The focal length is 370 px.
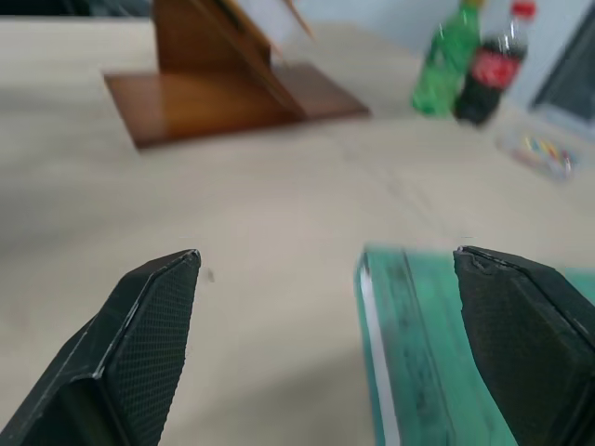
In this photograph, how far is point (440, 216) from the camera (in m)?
0.34

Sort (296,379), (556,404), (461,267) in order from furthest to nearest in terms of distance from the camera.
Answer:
(296,379) → (461,267) → (556,404)

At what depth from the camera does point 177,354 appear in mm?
83

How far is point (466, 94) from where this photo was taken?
19.06 inches

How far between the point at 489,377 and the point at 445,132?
45.6cm

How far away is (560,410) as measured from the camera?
0.06 m

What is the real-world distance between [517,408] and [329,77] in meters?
0.54

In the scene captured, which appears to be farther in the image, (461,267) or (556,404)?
(461,267)

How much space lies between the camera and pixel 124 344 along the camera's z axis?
61 millimetres

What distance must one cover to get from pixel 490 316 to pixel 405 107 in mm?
487

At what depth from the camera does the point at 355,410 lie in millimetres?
205

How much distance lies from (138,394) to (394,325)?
7.08 inches

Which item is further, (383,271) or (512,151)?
(512,151)

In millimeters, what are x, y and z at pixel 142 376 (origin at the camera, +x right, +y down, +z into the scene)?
(-27, 29, 66)

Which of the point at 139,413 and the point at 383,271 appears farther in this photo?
the point at 383,271

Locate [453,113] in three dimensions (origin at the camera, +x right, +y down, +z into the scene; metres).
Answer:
(0.231, -0.151, 0.507)

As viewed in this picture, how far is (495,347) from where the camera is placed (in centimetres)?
7.9

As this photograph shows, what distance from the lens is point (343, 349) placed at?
0.23m

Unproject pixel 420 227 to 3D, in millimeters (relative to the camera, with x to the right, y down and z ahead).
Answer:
(119, 6, 329)

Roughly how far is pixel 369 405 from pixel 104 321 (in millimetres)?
186

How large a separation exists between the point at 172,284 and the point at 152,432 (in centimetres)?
2.9

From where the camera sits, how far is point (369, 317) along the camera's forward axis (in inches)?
9.20

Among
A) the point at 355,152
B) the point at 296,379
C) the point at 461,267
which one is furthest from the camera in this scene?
the point at 355,152
